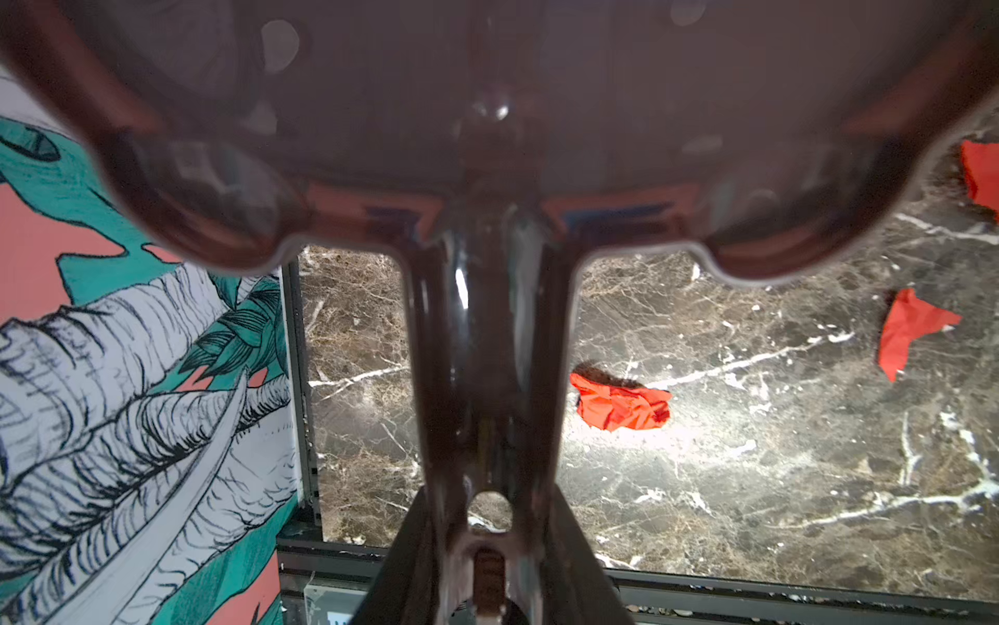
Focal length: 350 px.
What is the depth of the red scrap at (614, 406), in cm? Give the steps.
Actual span ≈ 8.7 cm
Endpoints: (580, 400), (668, 417)
Apparent span = √((668 - 580)² + (417 - 400)²) = 90 px
Distance from the camera = focal length · actual span / apparent span = 350 · 8.7 / 90 = 33.8 cm
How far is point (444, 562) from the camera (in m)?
0.066
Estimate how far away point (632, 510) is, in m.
0.380
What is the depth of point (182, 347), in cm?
32.7
